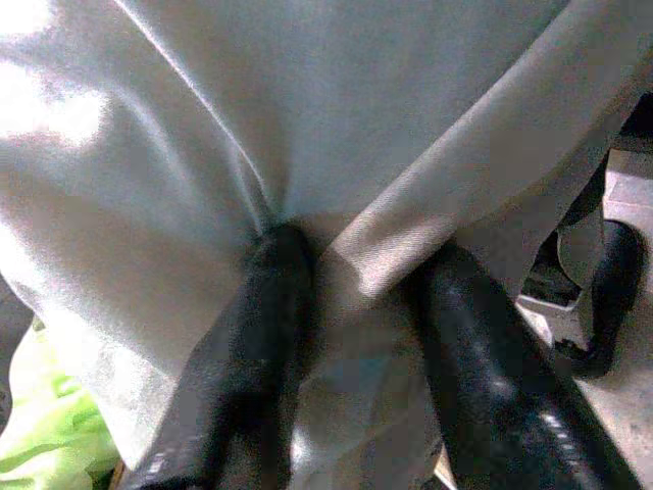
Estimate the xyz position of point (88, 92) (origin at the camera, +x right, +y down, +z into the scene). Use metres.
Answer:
(-0.052, -0.032, 0.088)

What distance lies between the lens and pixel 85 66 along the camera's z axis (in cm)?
8.7

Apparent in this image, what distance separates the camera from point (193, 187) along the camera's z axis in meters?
0.090

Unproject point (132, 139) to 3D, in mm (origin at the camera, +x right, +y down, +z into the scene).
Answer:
(-42, -22, 88)

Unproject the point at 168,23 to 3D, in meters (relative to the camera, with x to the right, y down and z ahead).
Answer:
(-0.030, -0.041, 0.077)

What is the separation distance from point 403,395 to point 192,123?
0.080m

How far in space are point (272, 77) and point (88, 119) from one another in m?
0.042

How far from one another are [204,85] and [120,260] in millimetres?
43

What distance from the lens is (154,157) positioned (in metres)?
0.089

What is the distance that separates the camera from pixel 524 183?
89 millimetres

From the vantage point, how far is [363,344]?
9.2 cm

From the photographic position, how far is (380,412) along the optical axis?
100mm

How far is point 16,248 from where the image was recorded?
0.298ft

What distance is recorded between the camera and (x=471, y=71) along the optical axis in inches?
3.08

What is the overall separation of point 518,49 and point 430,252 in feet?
0.136

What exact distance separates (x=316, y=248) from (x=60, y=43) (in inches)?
2.74

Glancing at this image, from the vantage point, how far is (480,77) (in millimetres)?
79

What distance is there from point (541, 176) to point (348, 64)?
50 mm
